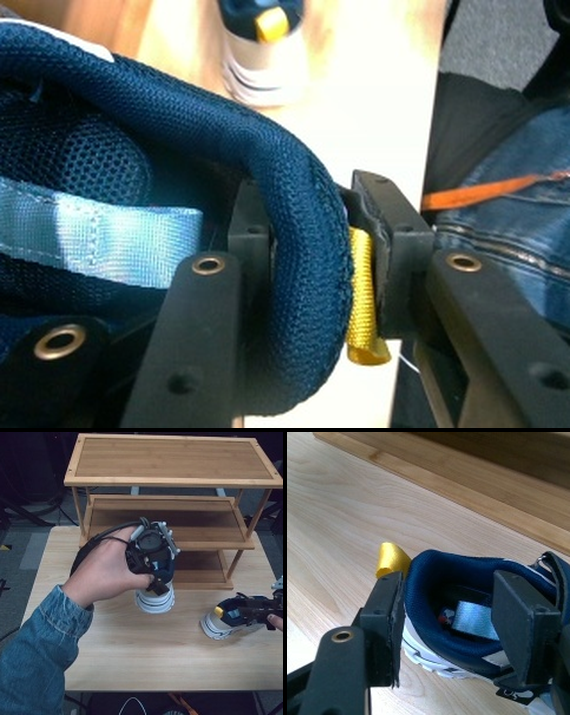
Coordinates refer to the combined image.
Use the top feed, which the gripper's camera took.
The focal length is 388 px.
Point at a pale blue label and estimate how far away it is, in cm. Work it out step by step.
Position in the image: (87, 234)
Opposite edges: (82, 273), (94, 201)
Size in pixels = √((94 − 82)² + (273 − 201)²) = 73 px
Actual size ≈ 2.0 cm
Distance = focal length × actual size / size in pixels = 388 × 2.0 / 73 = 10.6 cm
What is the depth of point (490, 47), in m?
1.117
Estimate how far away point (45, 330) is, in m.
0.063
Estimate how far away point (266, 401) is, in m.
0.078
